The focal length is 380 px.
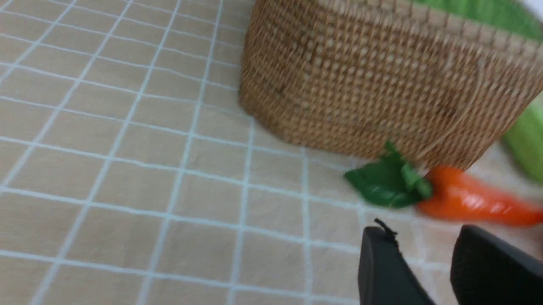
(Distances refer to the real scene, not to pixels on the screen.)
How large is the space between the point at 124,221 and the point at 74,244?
0.102ft

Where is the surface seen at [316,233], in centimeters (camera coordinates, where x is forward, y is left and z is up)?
(29.2, -3.2, -5.9)

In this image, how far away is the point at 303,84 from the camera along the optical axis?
0.290 meters

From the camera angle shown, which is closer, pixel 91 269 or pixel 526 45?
pixel 91 269

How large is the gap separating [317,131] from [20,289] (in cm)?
22.4

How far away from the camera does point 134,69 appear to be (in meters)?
0.360

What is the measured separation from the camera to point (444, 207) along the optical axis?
0.317 meters

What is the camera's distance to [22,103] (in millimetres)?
282

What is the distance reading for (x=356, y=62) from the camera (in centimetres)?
28.0

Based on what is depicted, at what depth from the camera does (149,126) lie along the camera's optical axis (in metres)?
0.310

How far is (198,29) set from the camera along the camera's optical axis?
46.1 cm

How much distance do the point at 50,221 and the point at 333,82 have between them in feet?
0.684

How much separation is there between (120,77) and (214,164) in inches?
4.94

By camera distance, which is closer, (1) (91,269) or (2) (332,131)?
(1) (91,269)

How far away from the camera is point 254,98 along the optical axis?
1.096 ft

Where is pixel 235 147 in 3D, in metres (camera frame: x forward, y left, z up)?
(0.329, 0.033, 0.008)

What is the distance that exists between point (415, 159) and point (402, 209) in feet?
0.156

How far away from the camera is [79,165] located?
258mm

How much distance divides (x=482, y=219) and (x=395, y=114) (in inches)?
4.95

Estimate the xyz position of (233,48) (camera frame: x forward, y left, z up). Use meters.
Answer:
(0.455, 0.049, 0.129)

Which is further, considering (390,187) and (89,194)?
(390,187)
